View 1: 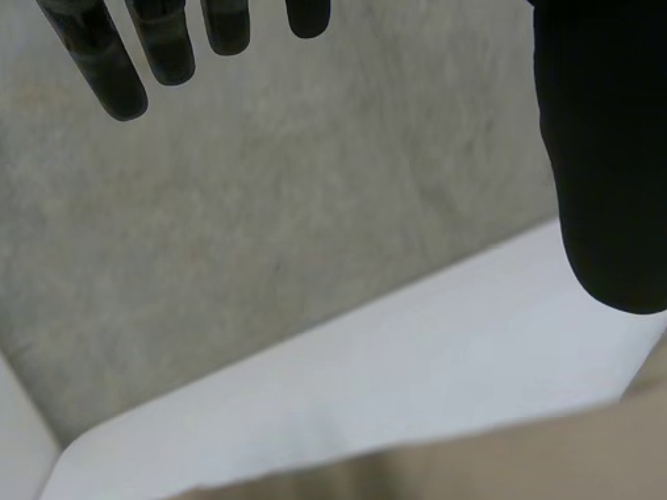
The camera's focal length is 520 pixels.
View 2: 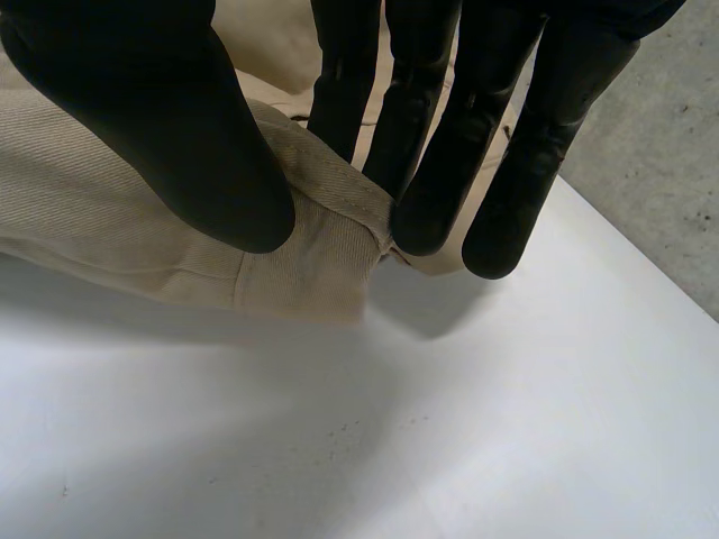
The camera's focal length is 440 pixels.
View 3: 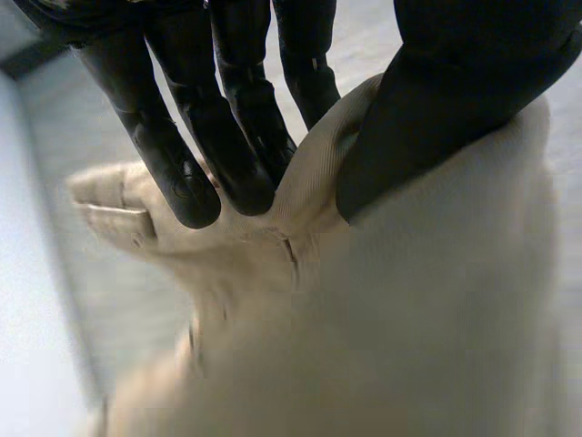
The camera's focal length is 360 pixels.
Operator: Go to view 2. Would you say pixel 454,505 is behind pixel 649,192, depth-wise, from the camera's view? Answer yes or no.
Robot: No.
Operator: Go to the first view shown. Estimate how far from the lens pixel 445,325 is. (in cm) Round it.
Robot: 62 centimetres.
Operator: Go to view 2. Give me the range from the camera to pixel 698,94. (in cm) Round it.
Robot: 52 centimetres.
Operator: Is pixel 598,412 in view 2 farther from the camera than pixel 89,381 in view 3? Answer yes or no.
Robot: No.
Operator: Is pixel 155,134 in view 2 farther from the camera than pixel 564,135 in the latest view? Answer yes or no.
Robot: No.
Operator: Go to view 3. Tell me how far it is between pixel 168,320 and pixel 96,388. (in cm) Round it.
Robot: 17 centimetres.
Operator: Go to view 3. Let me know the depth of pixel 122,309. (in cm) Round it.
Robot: 71 centimetres.
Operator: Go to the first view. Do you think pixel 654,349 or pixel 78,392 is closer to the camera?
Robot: Pixel 654,349.
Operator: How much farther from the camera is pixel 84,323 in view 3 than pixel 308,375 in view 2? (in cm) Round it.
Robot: 54 centimetres.
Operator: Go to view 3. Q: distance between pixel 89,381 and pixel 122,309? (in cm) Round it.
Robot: 14 centimetres.
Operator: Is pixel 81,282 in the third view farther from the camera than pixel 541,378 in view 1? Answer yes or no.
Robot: Yes.
